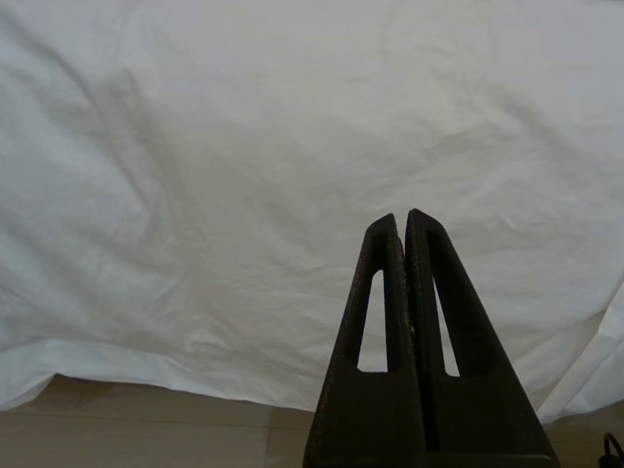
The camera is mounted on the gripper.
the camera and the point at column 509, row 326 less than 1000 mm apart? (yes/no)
yes
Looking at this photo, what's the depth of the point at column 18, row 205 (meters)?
0.464 m
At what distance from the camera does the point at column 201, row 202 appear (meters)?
0.424 m
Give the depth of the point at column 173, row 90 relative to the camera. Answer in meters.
0.397 m
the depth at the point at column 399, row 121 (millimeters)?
373 mm
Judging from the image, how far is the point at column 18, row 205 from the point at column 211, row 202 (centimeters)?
18.7 cm
